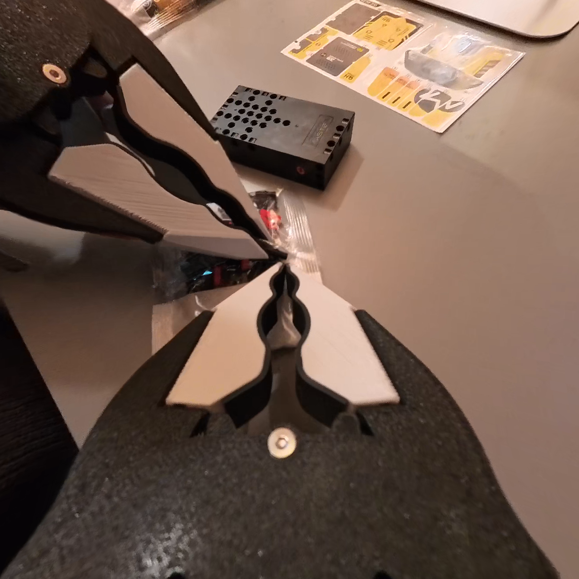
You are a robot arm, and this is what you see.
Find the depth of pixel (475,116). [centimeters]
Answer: about 20.3 centimeters
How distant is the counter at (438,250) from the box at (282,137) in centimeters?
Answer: about 13.8 centimeters
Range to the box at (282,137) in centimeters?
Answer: about 18.1 centimeters
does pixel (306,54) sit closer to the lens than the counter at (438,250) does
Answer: nope
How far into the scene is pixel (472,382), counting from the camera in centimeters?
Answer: about 13.6 centimeters
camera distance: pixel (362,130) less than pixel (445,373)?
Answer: nope
